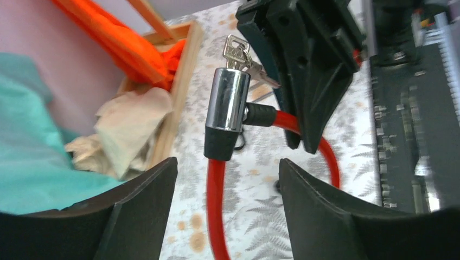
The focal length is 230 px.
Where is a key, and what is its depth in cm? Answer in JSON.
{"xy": [234, 52], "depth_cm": 15.6}
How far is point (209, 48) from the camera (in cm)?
72.0
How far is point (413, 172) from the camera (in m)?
0.39
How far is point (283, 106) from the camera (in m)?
0.20
